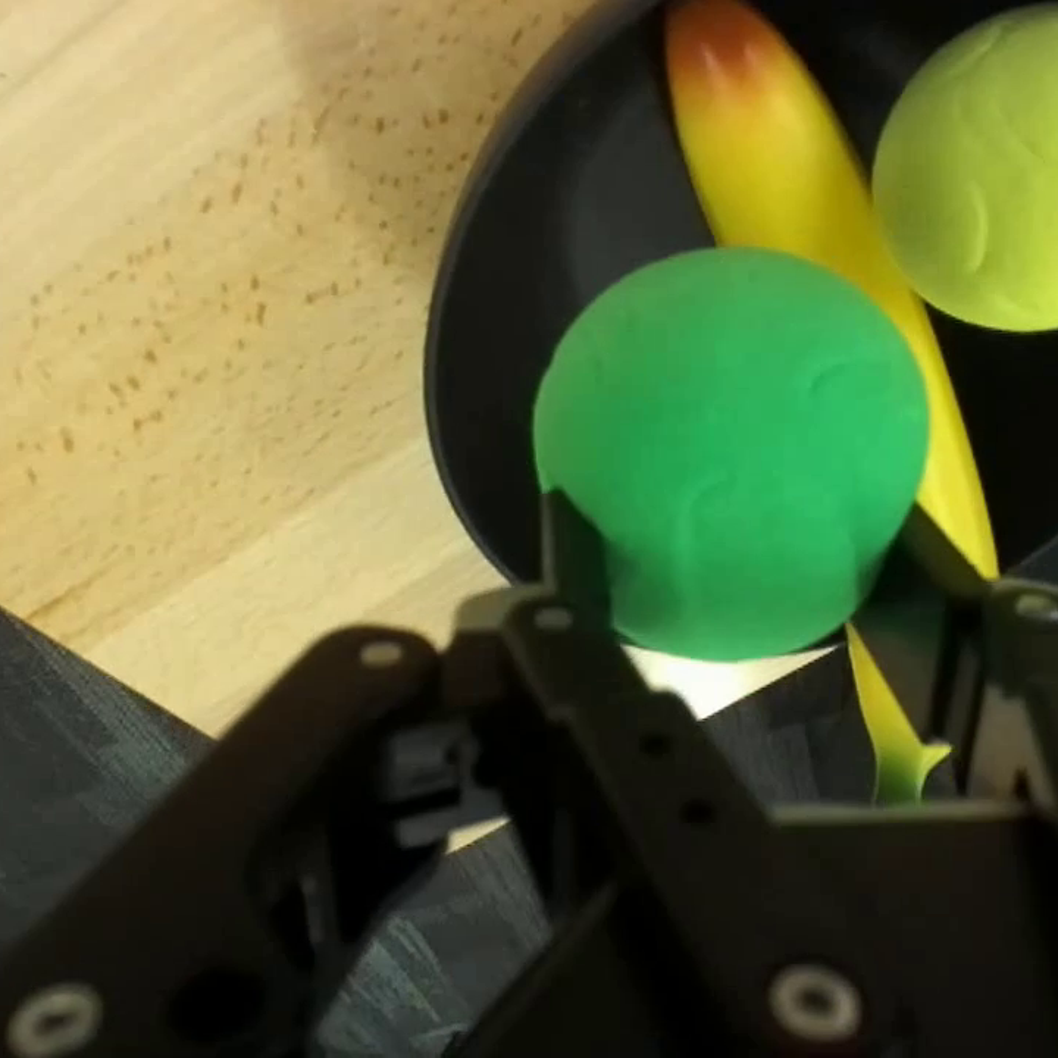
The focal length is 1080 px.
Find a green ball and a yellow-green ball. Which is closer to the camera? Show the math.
Green ball: at (732, 391), depth ≈ 14.5 cm
Yellow-green ball: at (1046, 141), depth ≈ 17.4 cm
Compare the depths: 14.5 < 17.4
Closer to the camera: green ball
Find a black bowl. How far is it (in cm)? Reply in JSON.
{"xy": [576, 210], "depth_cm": 24.4}
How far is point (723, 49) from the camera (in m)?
0.202
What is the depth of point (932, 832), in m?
0.093
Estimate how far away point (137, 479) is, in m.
0.283
